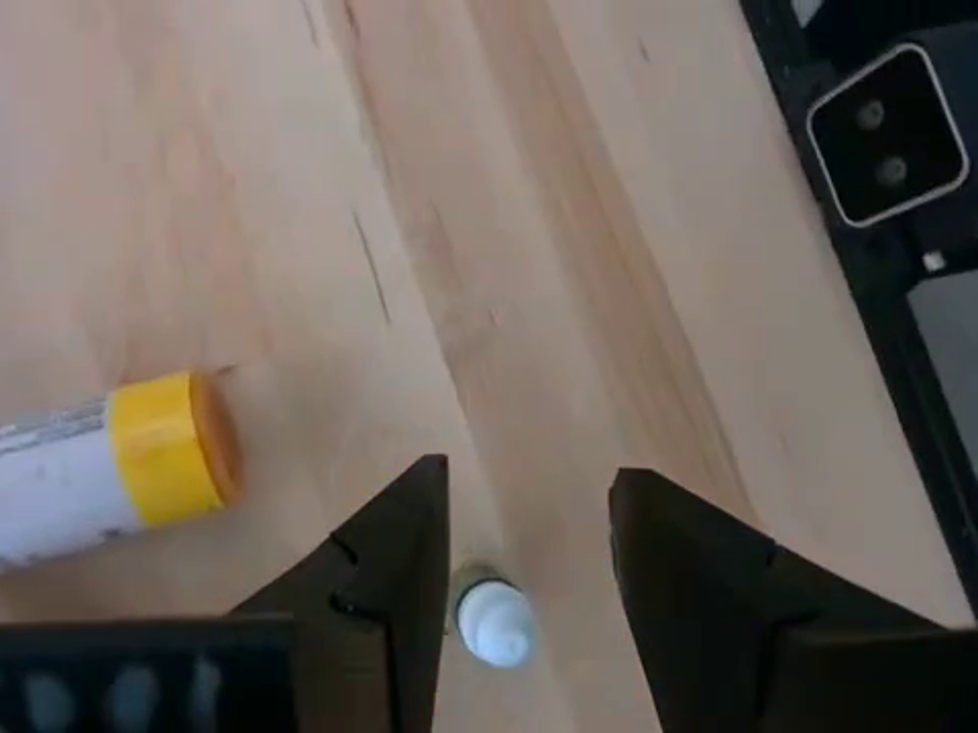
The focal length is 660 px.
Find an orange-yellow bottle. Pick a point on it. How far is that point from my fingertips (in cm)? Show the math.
Where the fingertips would meet: at (539, 487), depth ~ 11.0 cm
Orange-yellow bottle: at (25, 479), depth ~ 13.6 cm
Forward = object depth - fingertip depth = 13.6 - 11.0 = 2.6 cm
Right of the fingertips ~ -10.5 cm
Down from the fingertips ~ 0.3 cm
Straight-line distance = sqrt(forward**2 + right**2 + down**2) = sqrt(2.6**2 + (-10.5)**2 + 0.3**2) = 10.8 cm
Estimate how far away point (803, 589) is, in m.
0.066
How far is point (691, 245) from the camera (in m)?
0.216
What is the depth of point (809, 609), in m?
0.062
